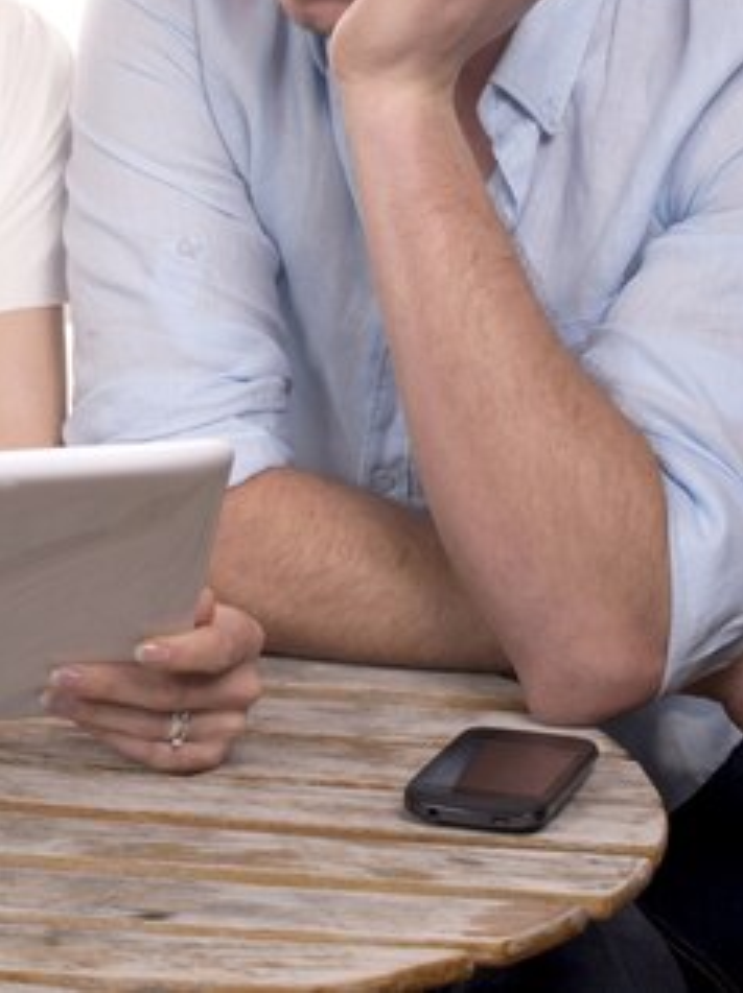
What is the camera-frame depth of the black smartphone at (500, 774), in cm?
212.9
